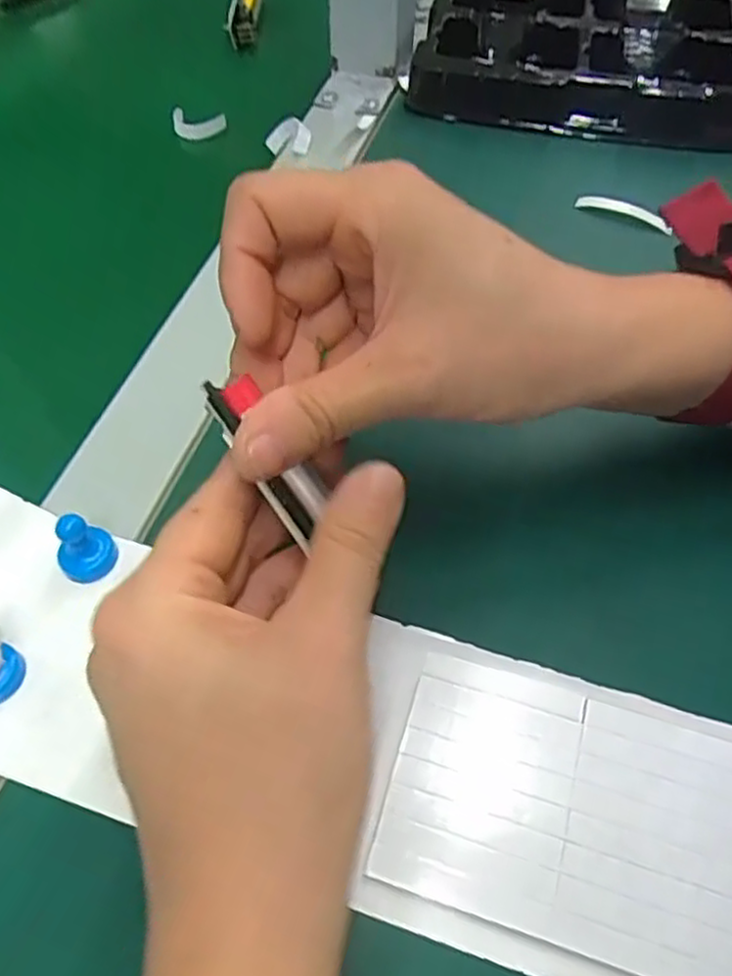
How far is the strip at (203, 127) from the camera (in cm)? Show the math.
Endpoints: (171, 119), (227, 127)
Actual size ~ 3.2 cm
Size in the image = sqrt((227 - 171)**2 + (127 - 119)**2) = 57 px
Focal length ~ 720 px
Distance = focal length * actual size / size in the image = 720 * 3.2 / 57 = 40.4 cm
